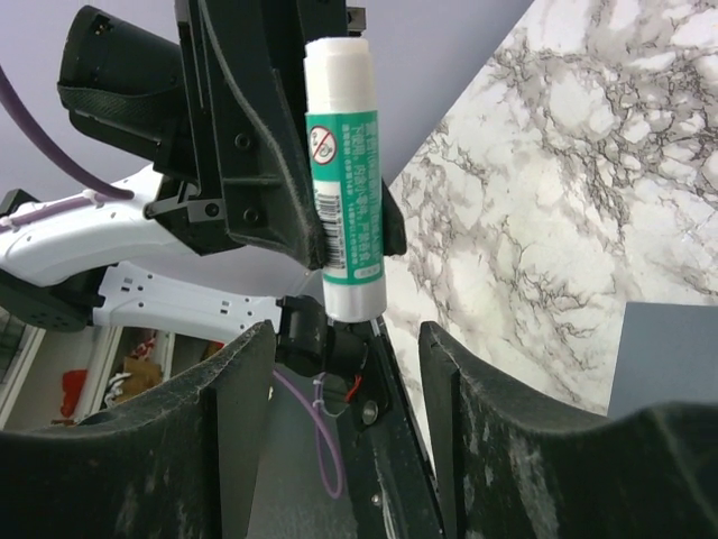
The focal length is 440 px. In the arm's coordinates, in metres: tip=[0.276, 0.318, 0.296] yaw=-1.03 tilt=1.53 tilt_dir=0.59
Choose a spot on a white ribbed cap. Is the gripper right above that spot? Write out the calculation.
White ribbed cap: at (338, 62)
Where the gripper would land: (680, 456)
Error right in the image ≈ 0.060 m, after correcting for the viewing angle (in raw pixels, the point is left of the landing spot)
Error up in the image ≈ 0.032 m
Image right, in the arm's axes = (cos(yaw), sin(yaw)) = (cos(-1.03), sin(-1.03)) = (0.515, -0.857)
Image up, in the arm's axes = (-sin(yaw), cos(yaw)) = (0.857, 0.515)
Move = error right × image right + error up × image up = 0.060 × (0.515, -0.857) + 0.032 × (0.857, 0.515) = (0.058, -0.035) m
Goal = tip + move = (0.276, 0.318) + (0.058, -0.035) = (0.334, 0.283) m
Length of the move = √(0.058² + (-0.035)²) = 0.068 m
Lined up (within 0.02 m)? 0.068 ≥ 0.02, so no
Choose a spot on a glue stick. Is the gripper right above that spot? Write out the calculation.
Glue stick: at (342, 128)
Where the gripper would land: (680, 456)
Error right in the image ≈ 0.051 m, after correcting for the viewing angle (in raw pixels, the point is left of the landing spot)
Error up in the image ≈ 0.022 m
Image right, in the arm's axes = (cos(yaw), sin(yaw)) = (cos(-1.03), sin(-1.03)) = (0.515, -0.857)
Image up, in the arm's axes = (-sin(yaw), cos(yaw)) = (0.857, 0.515)
Move = error right × image right + error up × image up = 0.051 × (0.515, -0.857) + 0.022 × (0.857, 0.515) = (0.045, -0.032) m
Goal = tip + move = (0.276, 0.318) + (0.045, -0.032) = (0.321, 0.286) m
Length of the move = √(0.045² + (-0.032)²) = 0.055 m
Lined up (within 0.02 m)? 0.055 ≥ 0.02, so no
